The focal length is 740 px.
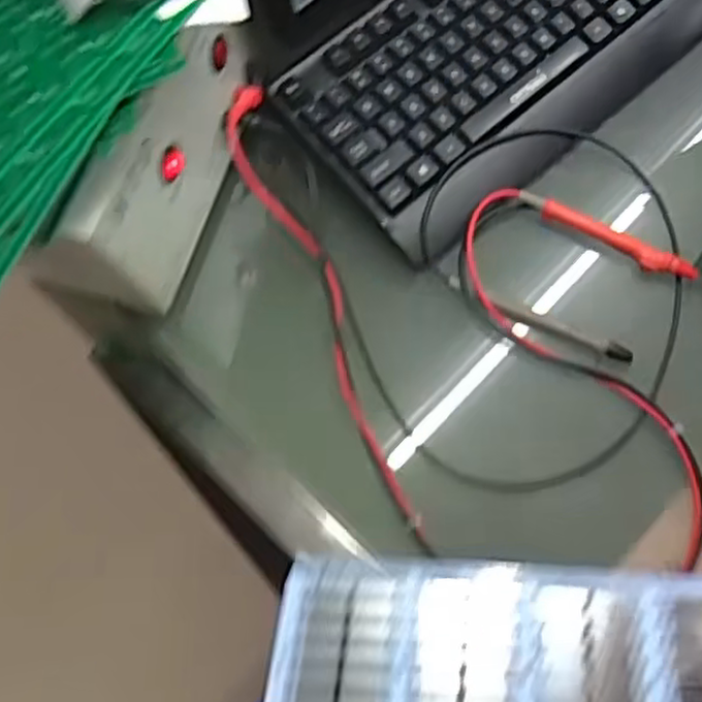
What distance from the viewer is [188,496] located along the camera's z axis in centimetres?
70.8

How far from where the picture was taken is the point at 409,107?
498mm

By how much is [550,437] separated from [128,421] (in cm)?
39.4

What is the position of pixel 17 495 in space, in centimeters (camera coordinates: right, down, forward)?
(-27.1, 12.1, 65.9)

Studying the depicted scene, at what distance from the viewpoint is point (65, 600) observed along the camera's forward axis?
26.09 inches

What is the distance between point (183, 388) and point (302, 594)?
29.8 cm

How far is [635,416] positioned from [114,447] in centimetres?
45.3

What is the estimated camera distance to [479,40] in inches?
19.78

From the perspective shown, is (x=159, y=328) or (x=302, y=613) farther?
(x=159, y=328)

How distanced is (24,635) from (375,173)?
1.551 ft

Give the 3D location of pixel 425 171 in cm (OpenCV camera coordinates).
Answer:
(5.2, -11.8, 48.9)

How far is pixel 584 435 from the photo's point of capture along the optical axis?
451 millimetres

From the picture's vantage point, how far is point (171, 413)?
1.588 ft

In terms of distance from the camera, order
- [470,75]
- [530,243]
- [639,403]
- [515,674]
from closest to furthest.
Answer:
[515,674]
[639,403]
[470,75]
[530,243]

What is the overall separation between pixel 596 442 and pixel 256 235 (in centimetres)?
35.7

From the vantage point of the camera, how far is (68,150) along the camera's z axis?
0.360 m

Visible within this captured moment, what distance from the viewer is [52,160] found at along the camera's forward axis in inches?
14.01

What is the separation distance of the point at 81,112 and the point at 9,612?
0.455m

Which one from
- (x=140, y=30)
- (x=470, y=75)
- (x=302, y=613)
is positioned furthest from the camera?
(x=470, y=75)

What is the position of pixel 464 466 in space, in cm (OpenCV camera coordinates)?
(7.2, 7.3, 45.6)

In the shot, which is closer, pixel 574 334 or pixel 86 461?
pixel 574 334

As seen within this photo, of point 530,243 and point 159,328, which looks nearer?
point 159,328

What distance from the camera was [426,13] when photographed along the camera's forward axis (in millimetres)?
514
